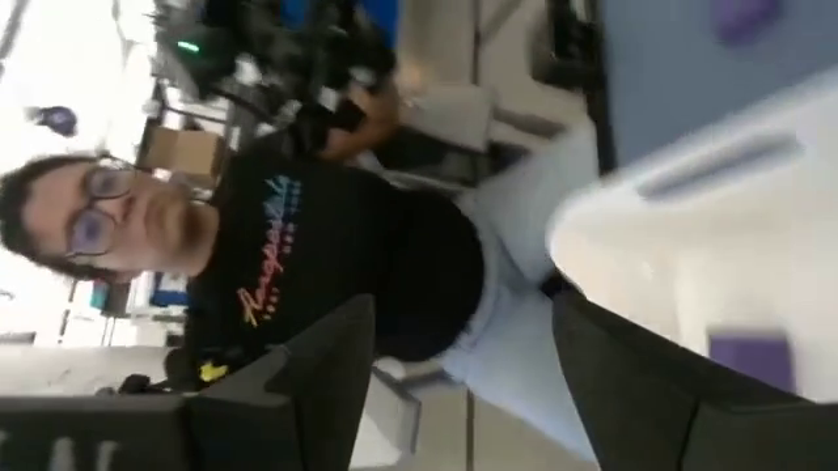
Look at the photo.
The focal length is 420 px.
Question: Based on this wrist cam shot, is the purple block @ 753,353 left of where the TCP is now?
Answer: No.

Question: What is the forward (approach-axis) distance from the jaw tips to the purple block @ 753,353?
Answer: 5.9 centimeters.

